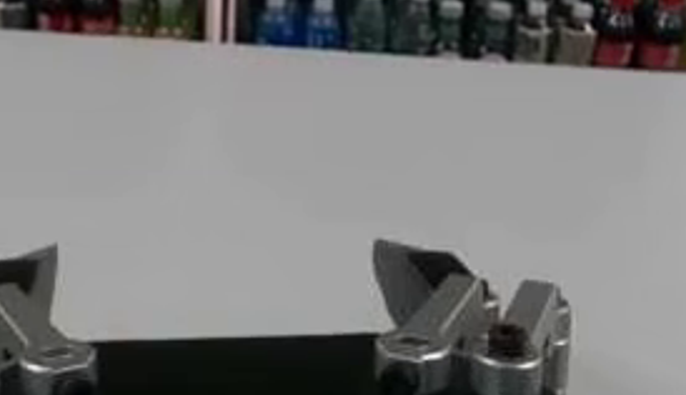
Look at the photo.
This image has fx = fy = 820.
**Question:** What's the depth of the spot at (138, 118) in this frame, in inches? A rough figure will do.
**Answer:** 19 in

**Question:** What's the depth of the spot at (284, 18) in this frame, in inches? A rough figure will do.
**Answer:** 55 in

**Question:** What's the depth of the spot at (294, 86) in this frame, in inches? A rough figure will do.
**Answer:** 21 in

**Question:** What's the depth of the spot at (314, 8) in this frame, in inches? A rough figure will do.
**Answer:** 55 in

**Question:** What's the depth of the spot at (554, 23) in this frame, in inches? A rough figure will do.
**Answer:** 56 in

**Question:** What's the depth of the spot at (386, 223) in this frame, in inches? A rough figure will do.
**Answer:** 16 in

